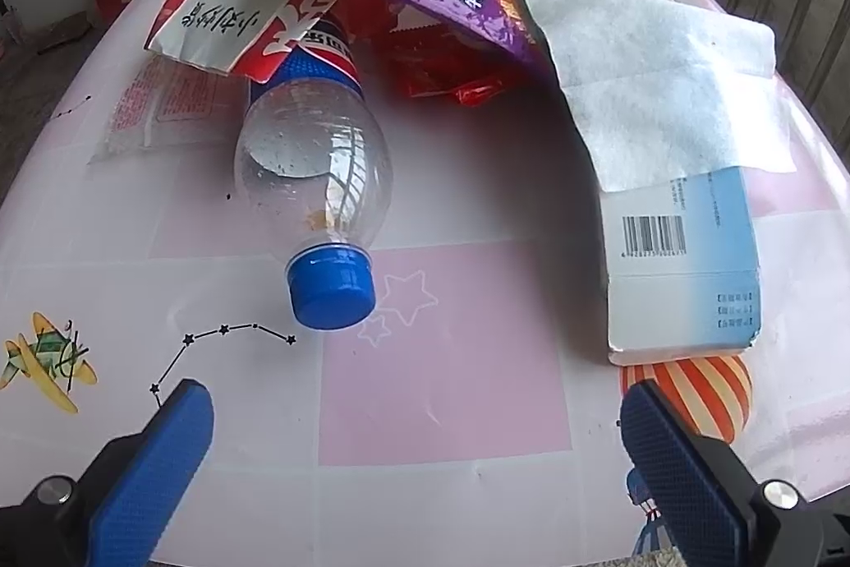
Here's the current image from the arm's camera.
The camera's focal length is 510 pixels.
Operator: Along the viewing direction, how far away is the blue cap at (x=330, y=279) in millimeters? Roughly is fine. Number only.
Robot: 170
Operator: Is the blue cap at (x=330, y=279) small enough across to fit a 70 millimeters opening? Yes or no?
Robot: yes
